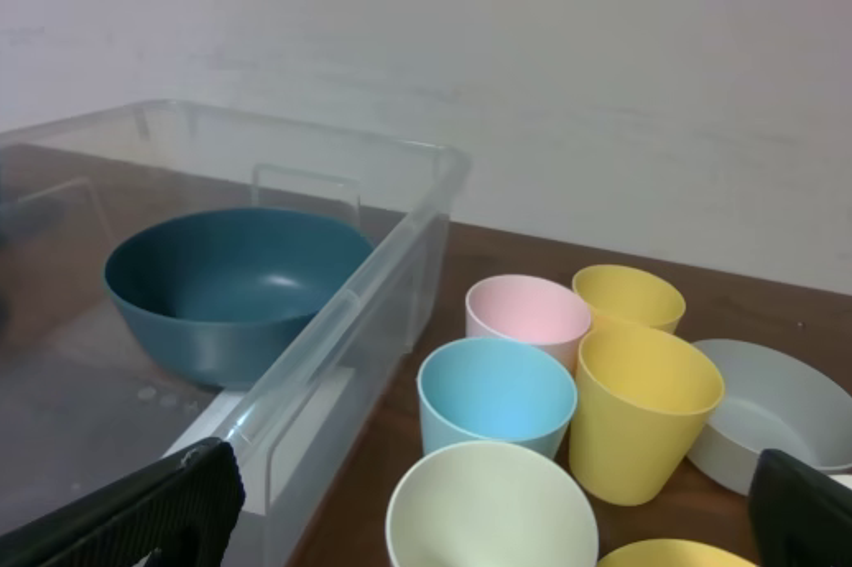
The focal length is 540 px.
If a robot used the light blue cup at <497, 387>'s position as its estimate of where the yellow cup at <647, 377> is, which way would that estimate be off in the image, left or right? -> left
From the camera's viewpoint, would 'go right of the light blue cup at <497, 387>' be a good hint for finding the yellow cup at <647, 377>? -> yes
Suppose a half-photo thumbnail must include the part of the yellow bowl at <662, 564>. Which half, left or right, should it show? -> right
